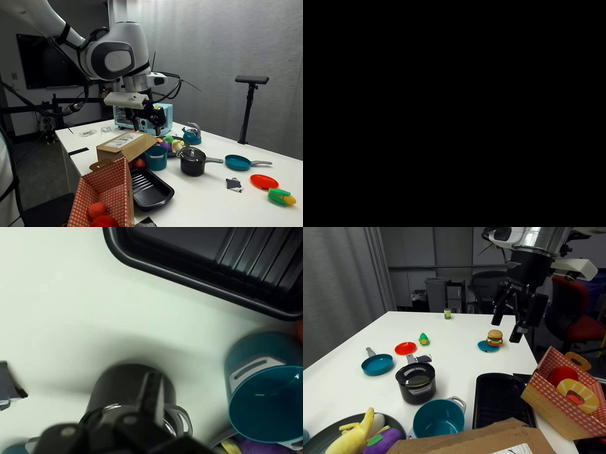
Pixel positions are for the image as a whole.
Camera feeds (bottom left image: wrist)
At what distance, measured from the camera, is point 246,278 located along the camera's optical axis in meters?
0.372

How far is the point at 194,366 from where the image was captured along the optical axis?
0.452m

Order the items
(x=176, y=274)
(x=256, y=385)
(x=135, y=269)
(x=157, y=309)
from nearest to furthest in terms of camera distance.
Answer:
(x=176, y=274)
(x=135, y=269)
(x=157, y=309)
(x=256, y=385)

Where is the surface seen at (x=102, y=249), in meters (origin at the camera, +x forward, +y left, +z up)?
(0.372, 0.050, 0.093)

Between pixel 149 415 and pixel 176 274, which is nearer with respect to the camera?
pixel 149 415

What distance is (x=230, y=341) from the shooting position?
425mm

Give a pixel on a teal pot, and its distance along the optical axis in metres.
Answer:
[277, 406], 0.435 metres

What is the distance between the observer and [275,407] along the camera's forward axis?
1.426 ft

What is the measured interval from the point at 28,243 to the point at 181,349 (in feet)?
0.671

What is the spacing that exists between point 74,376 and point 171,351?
134 mm

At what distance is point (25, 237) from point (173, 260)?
151mm

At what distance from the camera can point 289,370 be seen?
432 mm

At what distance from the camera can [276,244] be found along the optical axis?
351 mm

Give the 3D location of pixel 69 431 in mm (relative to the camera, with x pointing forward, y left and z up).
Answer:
(110, 24, -27)

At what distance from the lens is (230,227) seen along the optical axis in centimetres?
34.6

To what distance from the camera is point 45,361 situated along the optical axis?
1.527 feet

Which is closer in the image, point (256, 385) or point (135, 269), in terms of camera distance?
point (135, 269)

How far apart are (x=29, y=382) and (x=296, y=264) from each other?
1.191 feet
